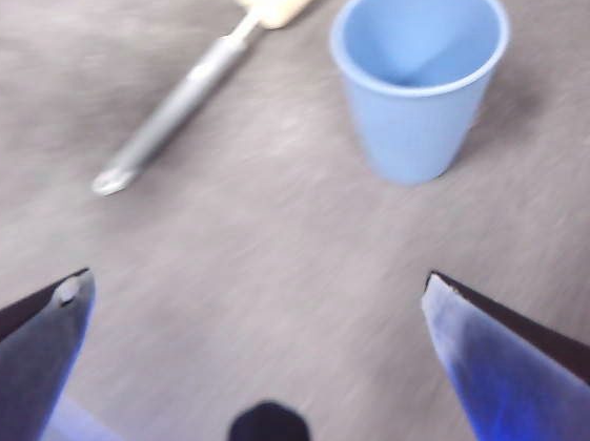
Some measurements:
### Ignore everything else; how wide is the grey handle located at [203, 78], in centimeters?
about 2.2 centimeters

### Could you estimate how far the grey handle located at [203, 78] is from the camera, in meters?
about 0.379 meters

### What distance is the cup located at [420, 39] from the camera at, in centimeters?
about 27.1 centimeters

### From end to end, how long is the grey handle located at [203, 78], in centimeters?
about 16.7 centimeters

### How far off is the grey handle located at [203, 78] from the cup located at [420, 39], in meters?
about 0.174 meters

